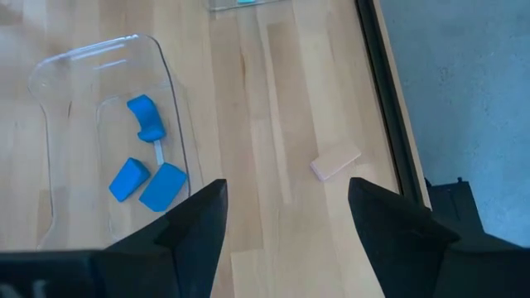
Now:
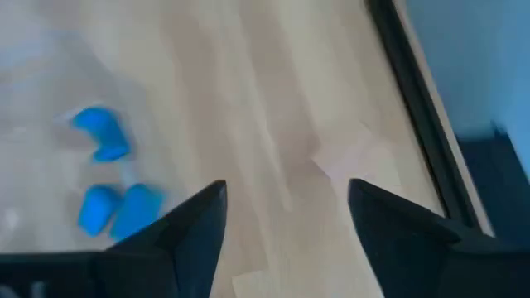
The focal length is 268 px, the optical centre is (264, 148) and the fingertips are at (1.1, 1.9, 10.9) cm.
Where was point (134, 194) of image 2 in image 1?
[164, 171]
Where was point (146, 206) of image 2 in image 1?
[174, 181]
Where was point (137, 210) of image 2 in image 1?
[166, 183]
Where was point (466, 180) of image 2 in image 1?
[423, 189]
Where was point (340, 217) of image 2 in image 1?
[328, 213]
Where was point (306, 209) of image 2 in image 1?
[301, 204]
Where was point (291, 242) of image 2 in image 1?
[285, 229]
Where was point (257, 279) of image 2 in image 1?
[252, 257]
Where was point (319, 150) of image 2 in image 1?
[318, 158]
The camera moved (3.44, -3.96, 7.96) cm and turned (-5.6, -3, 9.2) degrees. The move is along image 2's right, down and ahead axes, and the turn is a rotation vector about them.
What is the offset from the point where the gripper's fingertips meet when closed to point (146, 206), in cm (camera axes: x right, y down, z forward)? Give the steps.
Match in image 1: (174, 181)
Lens distortion: small
With the camera's turn undone = (174, 181) rotated by (5.6, 3, -9.2) degrees = (194, 167)
Shift in x = 194 − 146 = 48 px
Pixels from centre = 194 − 264 = -70 px
Depth = (focal length × move right − pixels from centre × move ahead) / shift = (268 × 3.44 − (-70) × 7.96) / 48 = (921.92 − (-557.2)) / 48 = 1479.12 / 48 = 30.8 cm
Right of the camera = (x − centre x) × depth / focal length = (146 − 264) × 30.8 / 268 = -13.6 cm
Down from the camera = (y − centre y) × depth / focal length = (206 − 148) × 30.8 / 268 = 6.7 cm
From the fingertips = (right, down, depth) − fingertips = (-13.6, 6.7, 30.8) − (1.1, 1.9, 10.9) = (-14.7, 4.8, 19.9) cm
Would the fingertips close on that exact spot? no
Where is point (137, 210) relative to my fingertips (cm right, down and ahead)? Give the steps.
Match in image 1: (166, 183)
Lens distortion: small
With the camera's turn undone = (166, 183) rotated by (5.6, 3, -9.2) degrees = (187, 170)
Shift in x = 187 − 137 = 50 px
Pixels from centre = 187 − 264 = -77 px
Depth = (focal length × move right − pixels from centre × move ahead) / shift = (268 × 3.44 − (-77) × 7.96) / 50 = (921.92 − (-612.92)) / 50 = 1534.84 / 50 = 30.7 cm
Right of the camera = (x − centre x) × depth / focal length = (137 − 264) × 30.7 / 268 = -14.5 cm
Down from the camera = (y − centre y) × depth / focal length = (210 − 148) × 30.7 / 268 = 7.1 cm
From the fingertips = (right, down, depth) − fingertips = (-14.5, 7.1, 30.7) − (1.1, 1.9, 10.9) = (-15.6, 5.2, 19.8) cm
Would the fingertips close on that exact spot? no
